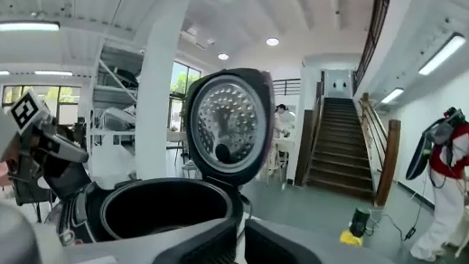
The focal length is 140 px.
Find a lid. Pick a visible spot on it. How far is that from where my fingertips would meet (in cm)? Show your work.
Where the fingertips would meet: at (231, 216), depth: about 10.7 cm
Lid: at (229, 111), depth: about 30.7 cm
Ahead = object depth - fingertip depth = 30.7 - 10.7 = 20.0 cm
Right of the fingertips: about -1.9 cm
Down from the fingertips: about -14.7 cm
Total distance = sqrt(ahead^2 + right^2 + down^2) = sqrt(20.0^2 + (-1.9)^2 + (-14.7)^2) = 24.9 cm
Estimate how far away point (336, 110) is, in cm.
374.7
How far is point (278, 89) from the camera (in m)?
5.52
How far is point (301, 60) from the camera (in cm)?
468.1
